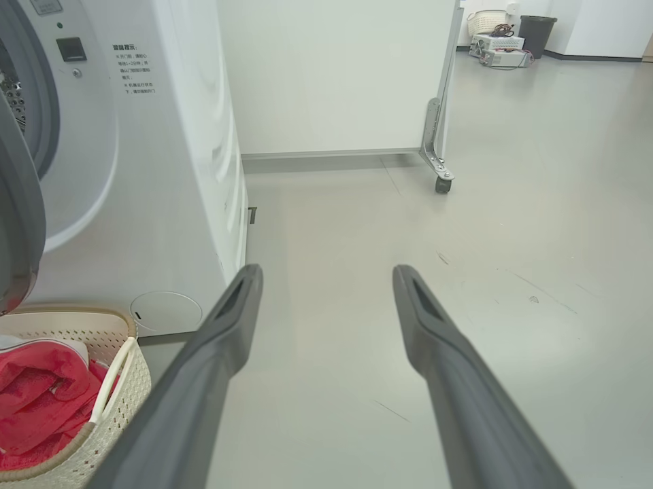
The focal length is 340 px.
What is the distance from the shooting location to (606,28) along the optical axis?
2697 millimetres

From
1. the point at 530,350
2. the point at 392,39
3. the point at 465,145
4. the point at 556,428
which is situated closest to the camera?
the point at 556,428

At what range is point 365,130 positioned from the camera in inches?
41.19

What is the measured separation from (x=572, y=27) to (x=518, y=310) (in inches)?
122.95

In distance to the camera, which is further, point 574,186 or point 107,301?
point 574,186

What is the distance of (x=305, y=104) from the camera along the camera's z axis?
0.980 m

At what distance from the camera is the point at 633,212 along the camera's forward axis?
3.070 feet

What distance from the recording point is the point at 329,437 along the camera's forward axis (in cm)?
46.2

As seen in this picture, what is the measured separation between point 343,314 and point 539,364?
1.156 feet

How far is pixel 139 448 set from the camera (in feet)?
0.161

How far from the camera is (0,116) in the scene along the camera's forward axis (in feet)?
0.661

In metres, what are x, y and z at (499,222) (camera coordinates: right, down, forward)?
(0.462, -0.058, 0.907)

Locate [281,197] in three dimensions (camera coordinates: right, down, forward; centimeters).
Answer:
(-14.0, -14.3, 102.1)

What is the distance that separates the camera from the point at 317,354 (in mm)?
578

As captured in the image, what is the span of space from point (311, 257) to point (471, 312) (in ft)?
1.204

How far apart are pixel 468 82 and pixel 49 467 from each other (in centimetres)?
259.1
